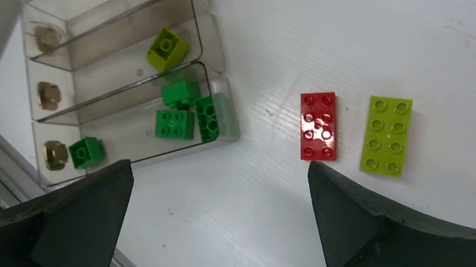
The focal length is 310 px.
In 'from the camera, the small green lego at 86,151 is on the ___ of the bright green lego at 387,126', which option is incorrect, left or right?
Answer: right
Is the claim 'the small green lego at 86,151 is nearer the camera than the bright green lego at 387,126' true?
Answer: no
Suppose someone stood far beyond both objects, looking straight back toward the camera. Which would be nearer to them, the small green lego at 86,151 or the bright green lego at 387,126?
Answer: the small green lego
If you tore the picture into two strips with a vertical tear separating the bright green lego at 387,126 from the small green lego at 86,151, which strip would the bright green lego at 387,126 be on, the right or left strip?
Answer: right
